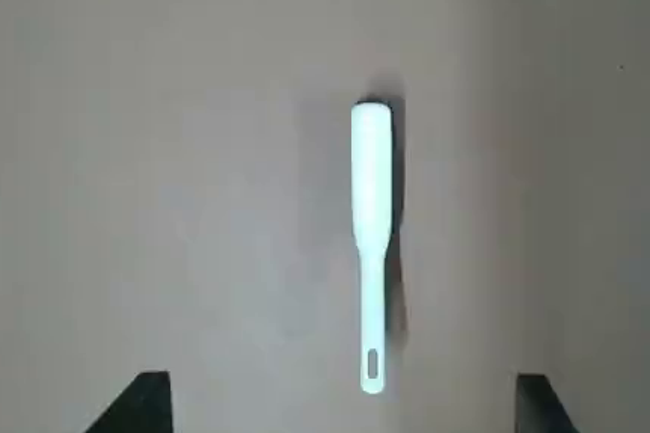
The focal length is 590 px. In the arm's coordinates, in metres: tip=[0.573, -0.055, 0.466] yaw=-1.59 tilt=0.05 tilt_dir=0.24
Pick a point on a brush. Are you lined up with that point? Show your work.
Brush: at (371, 239)
Spot straight below the gripper: (382, 212)
Error right in the image ≈ -0.011 m
Error up in the image ≈ -0.025 m
Image right, in the arm's axes = (cos(yaw), sin(yaw)) = (cos(-1.59), sin(-1.59)) = (-0.019, -1.000)
Image up, in the arm's axes = (-sin(yaw), cos(yaw)) = (1.000, -0.019)
Move = error right × image right + error up × image up = -0.011 × (-0.019, -1.000) + (-0.025) × (1.000, -0.019) = (-0.025, 0.011) m
Goal = tip + move = (0.573, -0.055) + (-0.025, 0.011) = (0.548, -0.044) m
Distance to move = √((-0.025)² + 0.011²) = 0.027 m
Lined up (within 0.02 m)? 0.027 ≥ 0.02, so no
